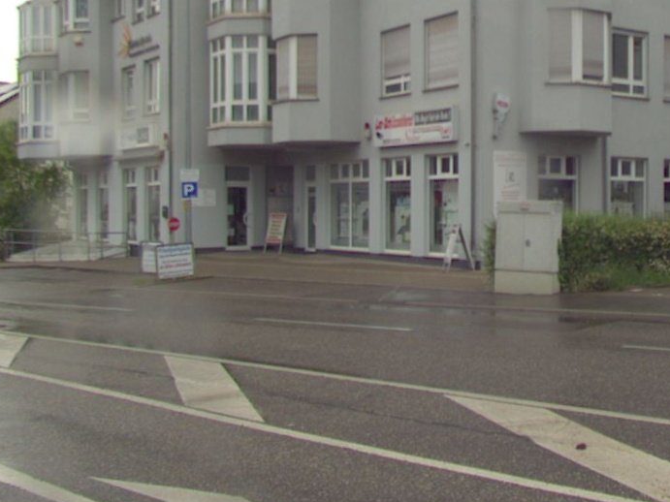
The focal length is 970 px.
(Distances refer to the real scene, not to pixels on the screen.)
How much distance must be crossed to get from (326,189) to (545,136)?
7670mm

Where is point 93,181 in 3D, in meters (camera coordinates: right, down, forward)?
(-8.53, -2.44, 36.13)

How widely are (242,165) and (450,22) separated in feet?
32.0

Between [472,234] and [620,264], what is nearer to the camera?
[620,264]

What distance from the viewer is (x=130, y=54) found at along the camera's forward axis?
106 ft

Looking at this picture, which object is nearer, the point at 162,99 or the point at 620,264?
the point at 620,264

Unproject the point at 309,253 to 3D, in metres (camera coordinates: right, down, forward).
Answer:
(-0.69, 0.06, 29.26)

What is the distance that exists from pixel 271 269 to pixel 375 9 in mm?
7172

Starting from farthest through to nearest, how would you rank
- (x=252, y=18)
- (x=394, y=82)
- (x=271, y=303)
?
(x=252, y=18)
(x=394, y=82)
(x=271, y=303)

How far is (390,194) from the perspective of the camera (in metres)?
25.6

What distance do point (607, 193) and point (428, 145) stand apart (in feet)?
15.4

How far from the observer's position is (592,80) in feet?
75.9

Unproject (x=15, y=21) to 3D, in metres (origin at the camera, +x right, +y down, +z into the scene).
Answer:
(-11.46, -8.16, 36.79)

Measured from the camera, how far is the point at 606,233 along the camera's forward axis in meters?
16.7

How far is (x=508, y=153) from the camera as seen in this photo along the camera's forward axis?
22047 mm

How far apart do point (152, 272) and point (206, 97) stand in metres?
6.64

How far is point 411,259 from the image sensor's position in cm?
2421

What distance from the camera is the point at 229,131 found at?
2776 cm

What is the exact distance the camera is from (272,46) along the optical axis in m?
29.0

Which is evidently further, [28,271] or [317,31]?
[28,271]

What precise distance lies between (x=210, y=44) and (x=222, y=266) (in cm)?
641

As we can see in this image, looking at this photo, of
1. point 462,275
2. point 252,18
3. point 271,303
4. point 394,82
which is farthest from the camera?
point 252,18

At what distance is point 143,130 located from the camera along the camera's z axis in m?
31.0
